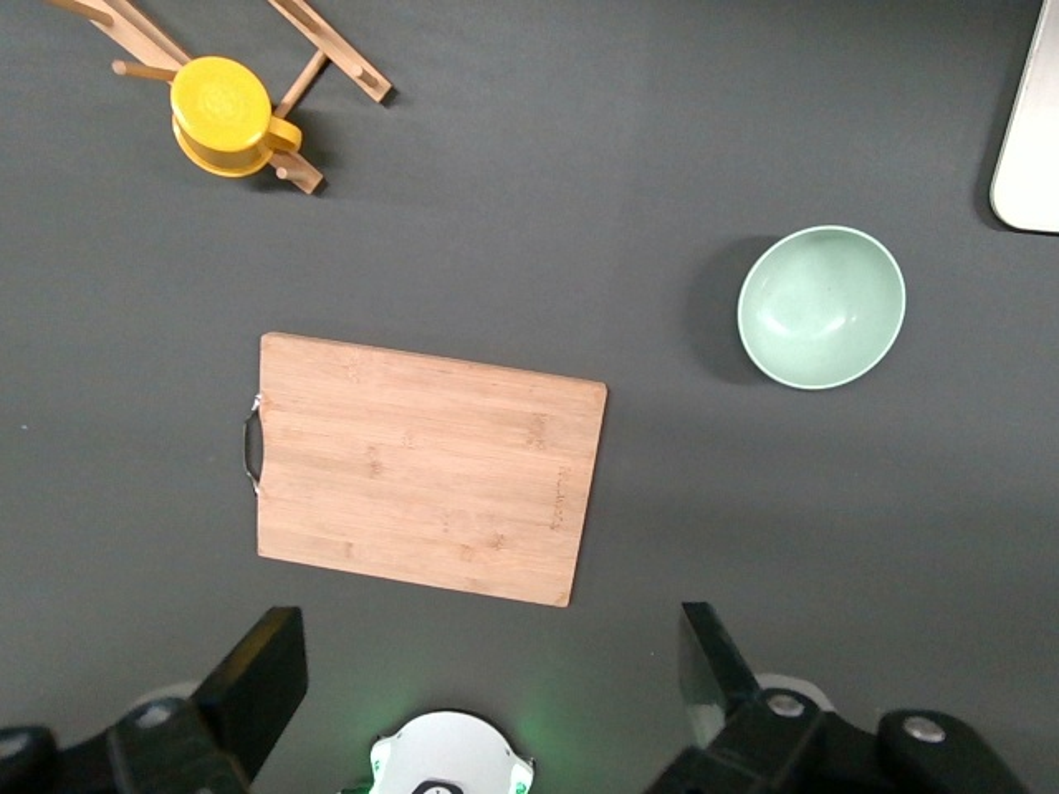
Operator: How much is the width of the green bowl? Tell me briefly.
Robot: Around 13.5 centimetres, I'd say.
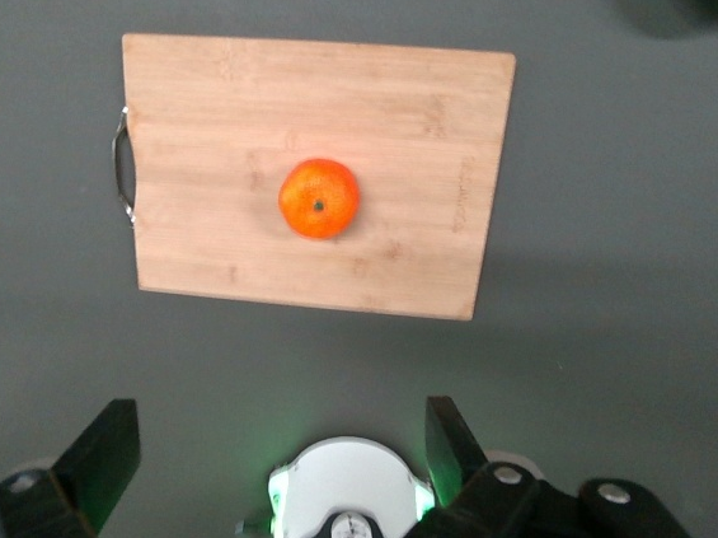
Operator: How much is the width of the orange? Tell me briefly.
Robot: Around 6.3 centimetres, I'd say.
